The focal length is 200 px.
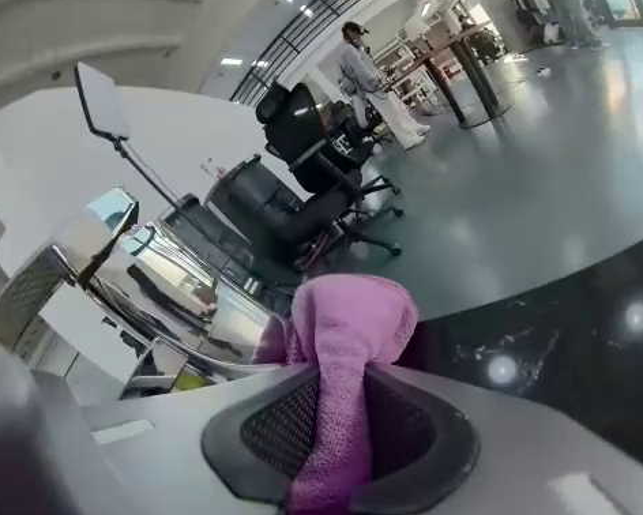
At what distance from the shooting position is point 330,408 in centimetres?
8.9

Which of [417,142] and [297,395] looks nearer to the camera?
[297,395]

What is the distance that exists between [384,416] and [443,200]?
1.30m

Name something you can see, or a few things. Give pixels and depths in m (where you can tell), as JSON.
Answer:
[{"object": "cloth", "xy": [338, 367], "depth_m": 0.094}, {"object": "shiny faucet", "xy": [130, 277]}]

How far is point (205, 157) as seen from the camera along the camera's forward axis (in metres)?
1.80

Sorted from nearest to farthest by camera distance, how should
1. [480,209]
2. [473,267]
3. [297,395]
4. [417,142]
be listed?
[297,395] < [473,267] < [480,209] < [417,142]

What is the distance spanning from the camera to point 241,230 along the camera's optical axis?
1740 mm

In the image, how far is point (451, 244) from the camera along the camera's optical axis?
838mm

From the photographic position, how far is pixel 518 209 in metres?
0.67

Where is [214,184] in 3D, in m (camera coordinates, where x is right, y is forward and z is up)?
(-0.952, 1.686, 0.642)

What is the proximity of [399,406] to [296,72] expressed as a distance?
550.0 cm

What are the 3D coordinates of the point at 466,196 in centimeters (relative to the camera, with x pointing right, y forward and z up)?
(80.2, 96.1, 34.7)

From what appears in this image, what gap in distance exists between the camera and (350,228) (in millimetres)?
1255

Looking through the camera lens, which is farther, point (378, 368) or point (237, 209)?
point (237, 209)

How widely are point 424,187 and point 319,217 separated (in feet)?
2.93

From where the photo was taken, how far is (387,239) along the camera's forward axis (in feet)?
4.02

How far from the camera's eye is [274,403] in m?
0.07

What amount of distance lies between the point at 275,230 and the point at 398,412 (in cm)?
169.0
